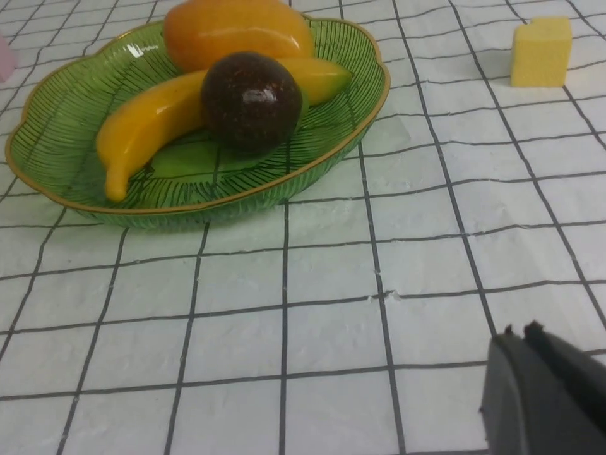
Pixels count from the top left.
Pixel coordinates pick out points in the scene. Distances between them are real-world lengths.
Compute the norm of the vector from the spot at (439, 169) to the spot at (80, 222).
I'd say 22.5 cm.

Compute the norm of the vector from the spot at (492, 193) to the spot at (14, 130).
I'd say 30.3 cm.

Compute the norm of the vector from the spot at (533, 242) to the spot at (384, 381).
I'd say 11.2 cm.

Camera distance of the spot at (80, 222)?
I'd say 35.9 cm.

For this image, determine the depth of the spot at (492, 193).
About 32.8 cm.

I want to know how far the spot at (154, 206) is from the camera.
Approximately 36.0 cm.

